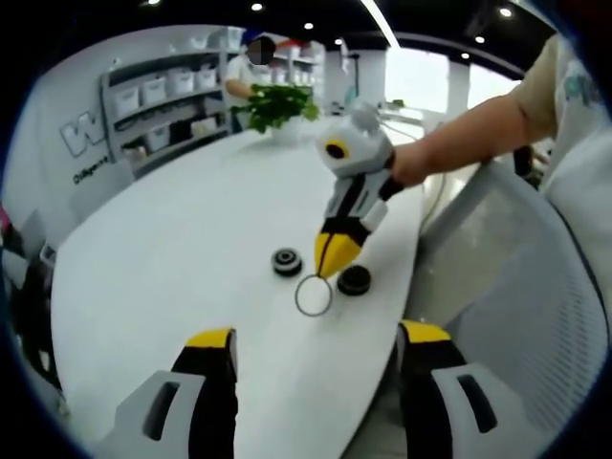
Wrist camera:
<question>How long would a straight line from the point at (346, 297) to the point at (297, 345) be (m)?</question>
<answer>Approximately 0.086 m.</answer>
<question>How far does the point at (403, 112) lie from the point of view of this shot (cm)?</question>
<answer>318.6 cm or so.</answer>
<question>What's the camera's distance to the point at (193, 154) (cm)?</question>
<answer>I'd estimate 91.7 cm.</answer>
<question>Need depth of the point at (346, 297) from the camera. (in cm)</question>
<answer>That's 24.6 cm.</answer>
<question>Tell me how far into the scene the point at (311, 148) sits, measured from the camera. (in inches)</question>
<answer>Maybe 30.0 in.</answer>
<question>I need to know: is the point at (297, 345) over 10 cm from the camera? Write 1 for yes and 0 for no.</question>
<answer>1</answer>
